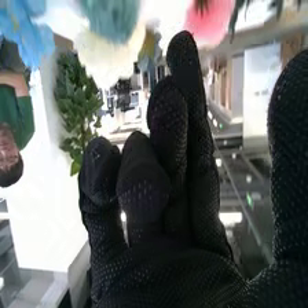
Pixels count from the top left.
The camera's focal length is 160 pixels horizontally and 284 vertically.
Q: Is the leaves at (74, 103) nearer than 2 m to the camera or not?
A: No.
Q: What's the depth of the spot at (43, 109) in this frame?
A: 271.0 cm.
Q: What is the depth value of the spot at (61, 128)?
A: 302.6 cm.
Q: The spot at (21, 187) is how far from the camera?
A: 294.2 cm.
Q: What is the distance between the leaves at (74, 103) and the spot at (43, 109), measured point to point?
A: 50.6 cm.
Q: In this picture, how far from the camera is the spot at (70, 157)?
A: 324.2 cm.
